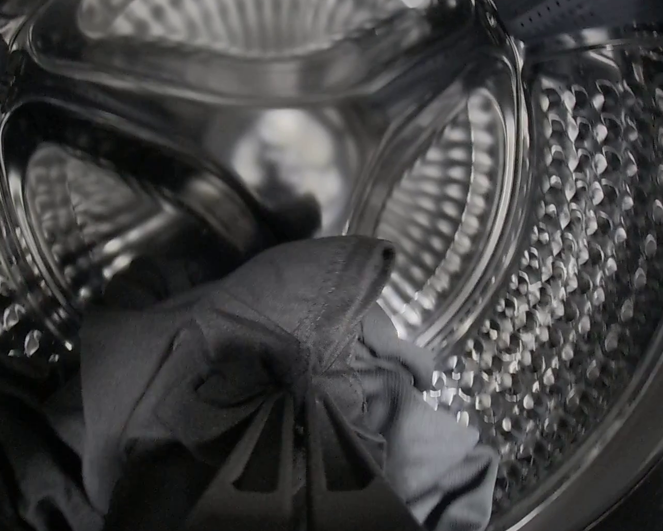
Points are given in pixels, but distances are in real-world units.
[INFO] pixel x=201, y=30 distance from pixel x=135, y=76: 5 centimetres.
[INFO] range to pixel x=201, y=30: 12 centimetres.
[INFO] sensor-to-pixel x=185, y=49 distance: 12 centimetres.
[INFO] farther target (pixel x=399, y=31, pixel x=135, y=76): Pixel x=399, y=31.
[INFO] Euclidean distance pixel x=399, y=31 to pixel x=209, y=105: 15 centimetres.
[INFO] pixel x=198, y=105 to pixel x=170, y=12 dist: 7 centimetres.
[INFO] pixel x=209, y=105 z-depth: 13 centimetres.
[INFO] pixel x=198, y=105 camera range: 13 centimetres.
